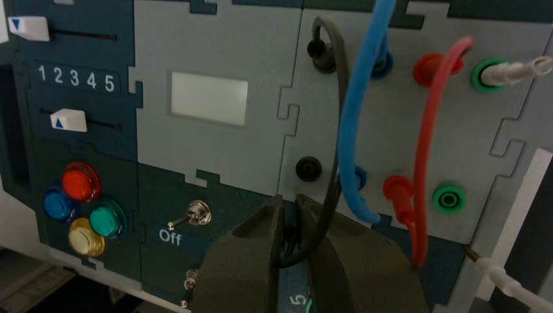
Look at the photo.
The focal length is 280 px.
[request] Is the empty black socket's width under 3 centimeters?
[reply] yep
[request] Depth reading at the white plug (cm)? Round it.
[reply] I'd say 9 centimeters.
